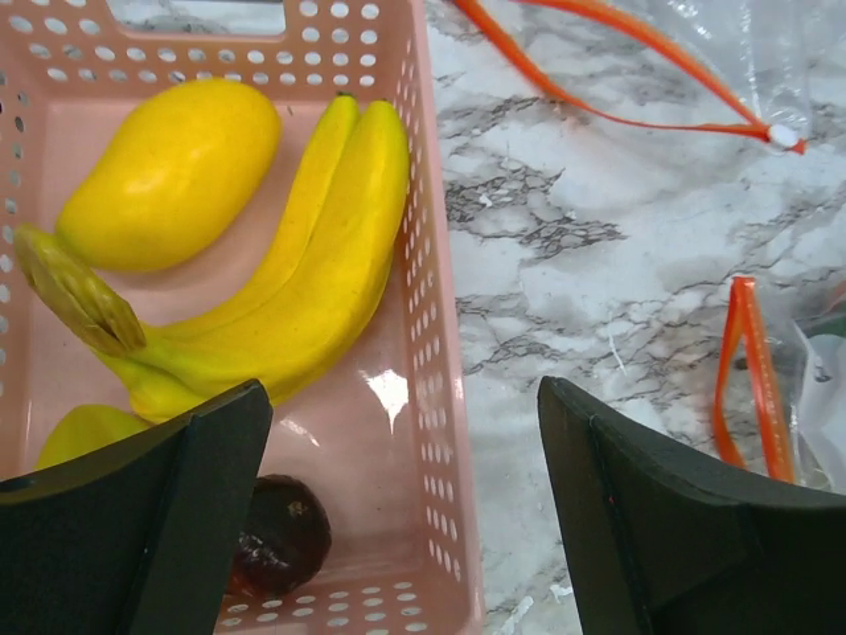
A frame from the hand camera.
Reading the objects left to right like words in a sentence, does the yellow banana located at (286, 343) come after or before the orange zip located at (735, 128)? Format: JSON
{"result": "before"}
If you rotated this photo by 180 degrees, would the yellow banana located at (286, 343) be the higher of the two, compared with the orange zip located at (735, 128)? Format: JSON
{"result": "yes"}
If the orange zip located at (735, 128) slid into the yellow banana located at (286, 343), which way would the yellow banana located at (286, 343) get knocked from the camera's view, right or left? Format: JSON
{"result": "left"}
